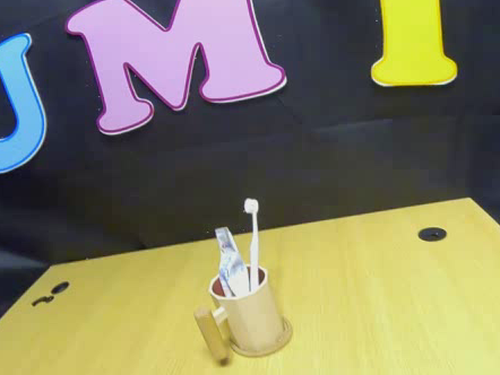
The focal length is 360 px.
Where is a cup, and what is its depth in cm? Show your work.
Pixel: (261, 332)
Edges: (201, 333), (274, 301)
Size in the image = √((274 − 201)² + (333 − 301)²) = 80 px
Real size ≈ 9.9 cm
Distance = focal length × real size ÷ size in the image = 360 × 9.9 ÷ 80 = 44.5 cm
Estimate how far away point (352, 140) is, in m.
0.651
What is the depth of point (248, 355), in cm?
45.0
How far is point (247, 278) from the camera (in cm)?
43.2
